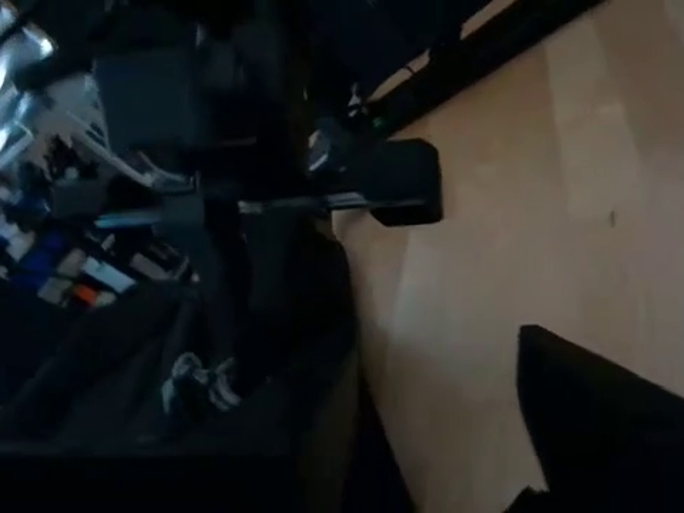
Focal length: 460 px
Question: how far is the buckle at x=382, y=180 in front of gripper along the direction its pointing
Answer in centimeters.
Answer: 9.5

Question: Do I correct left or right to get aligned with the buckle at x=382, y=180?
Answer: left

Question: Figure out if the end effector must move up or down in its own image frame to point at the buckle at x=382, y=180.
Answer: up

